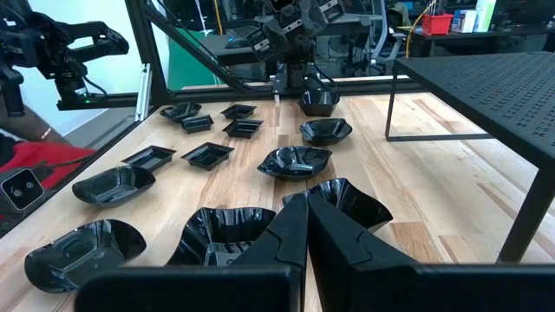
longest extent of the glossy black rounded plate @ (x=293, y=163)	4 inches
camera-to-glossy black rounded plate @ (x=293, y=163) distance	16 inches
